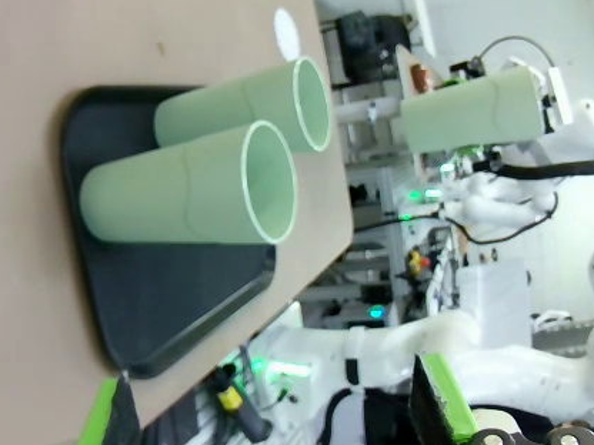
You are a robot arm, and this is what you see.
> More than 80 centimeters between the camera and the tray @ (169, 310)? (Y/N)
N
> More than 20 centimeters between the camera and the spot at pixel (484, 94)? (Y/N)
Y
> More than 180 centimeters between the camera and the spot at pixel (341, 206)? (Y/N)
N
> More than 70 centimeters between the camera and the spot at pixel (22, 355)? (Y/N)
N
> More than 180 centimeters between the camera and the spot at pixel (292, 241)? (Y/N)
N
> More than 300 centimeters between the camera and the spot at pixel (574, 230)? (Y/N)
Y
